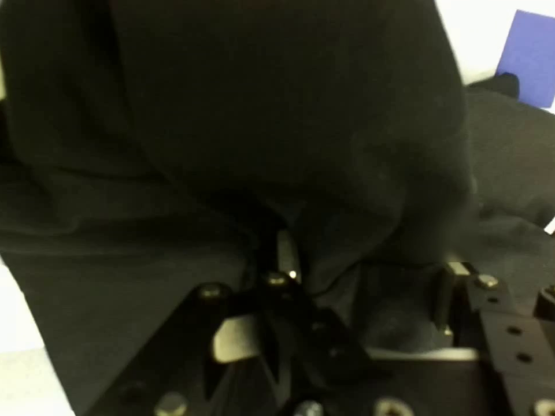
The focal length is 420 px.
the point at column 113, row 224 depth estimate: 6.1 inches
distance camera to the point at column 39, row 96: 5.3 inches
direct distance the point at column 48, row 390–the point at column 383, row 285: 6.0 inches
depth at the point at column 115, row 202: 5.9 inches
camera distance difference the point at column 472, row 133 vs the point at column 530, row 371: 4.4 inches
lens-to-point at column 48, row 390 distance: 7.4 inches
